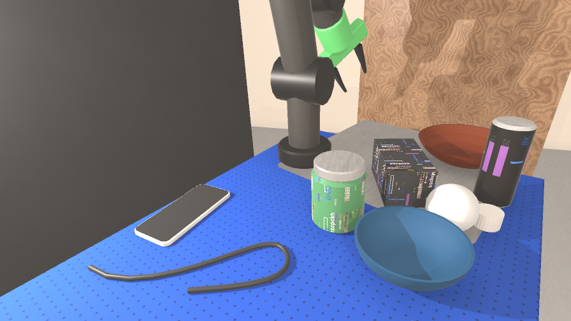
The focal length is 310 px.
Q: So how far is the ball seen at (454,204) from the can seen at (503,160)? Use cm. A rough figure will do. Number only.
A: 12
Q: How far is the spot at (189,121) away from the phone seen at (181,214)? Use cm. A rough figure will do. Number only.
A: 36
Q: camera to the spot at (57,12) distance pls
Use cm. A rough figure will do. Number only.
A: 52
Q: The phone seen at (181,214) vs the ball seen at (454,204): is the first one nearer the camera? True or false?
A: False.
